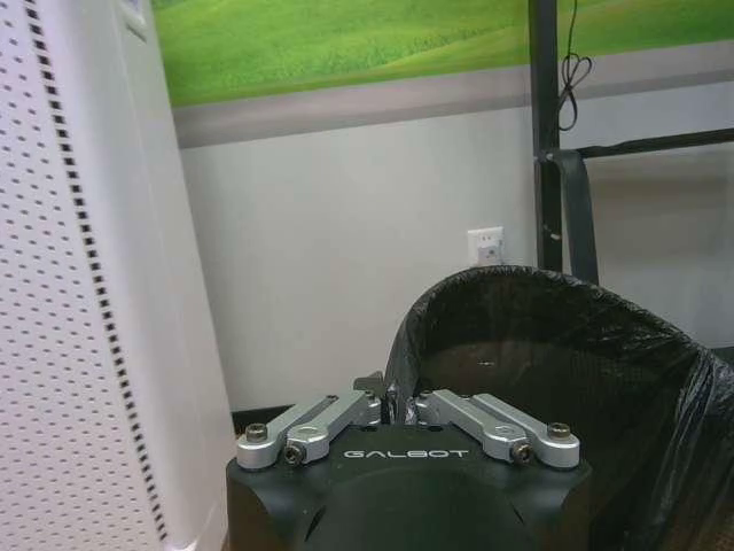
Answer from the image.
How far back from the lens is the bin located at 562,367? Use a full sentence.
In this image, the depth of the bin located at 562,367 is roughly 29.8 centimeters.
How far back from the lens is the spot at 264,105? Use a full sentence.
In this image, the depth of the spot at 264,105 is roughly 96.2 centimeters.
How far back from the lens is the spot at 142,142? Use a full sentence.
In this image, the depth of the spot at 142,142 is roughly 59.2 centimeters.
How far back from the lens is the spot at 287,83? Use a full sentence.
In this image, the depth of the spot at 287,83 is roughly 95.4 centimeters.
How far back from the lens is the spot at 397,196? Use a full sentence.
In this image, the depth of the spot at 397,196 is roughly 102.1 centimeters.
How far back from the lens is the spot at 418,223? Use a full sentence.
In this image, the depth of the spot at 418,223 is roughly 103.6 centimeters.
